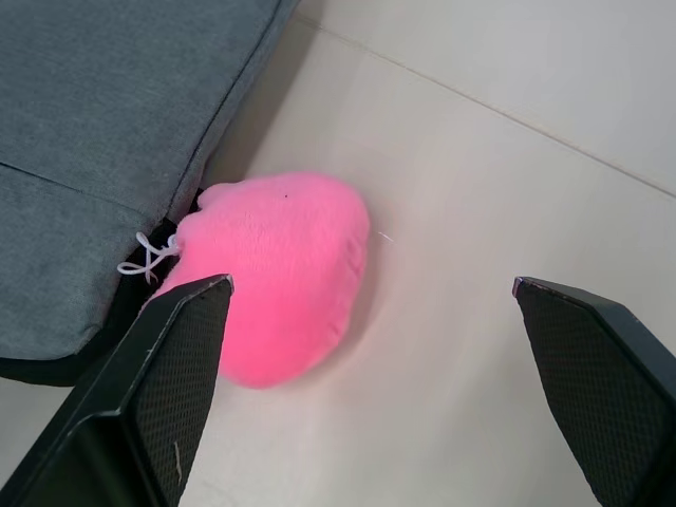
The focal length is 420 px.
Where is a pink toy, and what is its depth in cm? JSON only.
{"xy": [280, 276], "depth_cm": 16.2}
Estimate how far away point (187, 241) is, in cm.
16.9
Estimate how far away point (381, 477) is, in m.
0.165
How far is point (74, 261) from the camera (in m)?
0.174
